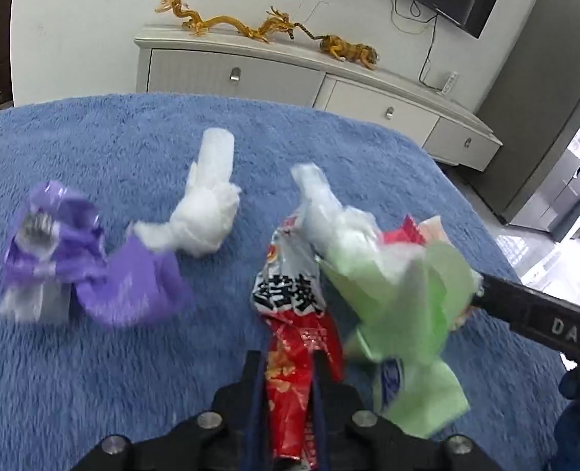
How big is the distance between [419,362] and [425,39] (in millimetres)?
1656

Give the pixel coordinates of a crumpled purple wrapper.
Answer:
(85,260)

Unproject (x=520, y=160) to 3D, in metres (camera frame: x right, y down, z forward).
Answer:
(1.288, -0.471, 1.396)

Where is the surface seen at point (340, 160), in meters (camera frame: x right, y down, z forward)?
(0.044, -0.066, 0.268)

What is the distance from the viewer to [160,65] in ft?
2.638

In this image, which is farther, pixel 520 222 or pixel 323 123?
pixel 520 222

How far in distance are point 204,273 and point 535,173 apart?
6.085ft

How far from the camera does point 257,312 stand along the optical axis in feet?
0.459

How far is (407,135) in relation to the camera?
51.32 inches

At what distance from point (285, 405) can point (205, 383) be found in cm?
3.9

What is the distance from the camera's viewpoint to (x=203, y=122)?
0.249m

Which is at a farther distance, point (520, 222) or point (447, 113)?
point (520, 222)

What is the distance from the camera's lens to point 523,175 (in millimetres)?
1387

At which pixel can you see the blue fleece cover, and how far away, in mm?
(34, 418), 73 mm

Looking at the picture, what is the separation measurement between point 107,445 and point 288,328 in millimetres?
76

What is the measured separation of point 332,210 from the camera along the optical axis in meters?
0.151

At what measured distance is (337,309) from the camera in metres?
0.145

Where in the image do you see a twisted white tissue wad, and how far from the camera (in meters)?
[203,214], 0.134 meters

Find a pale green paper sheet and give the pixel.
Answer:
(399, 311)

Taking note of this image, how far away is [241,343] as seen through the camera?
0.416ft

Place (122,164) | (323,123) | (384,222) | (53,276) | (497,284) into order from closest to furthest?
(53,276) → (497,284) → (122,164) → (384,222) → (323,123)

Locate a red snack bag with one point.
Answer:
[291,342]

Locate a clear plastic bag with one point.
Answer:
(333, 218)
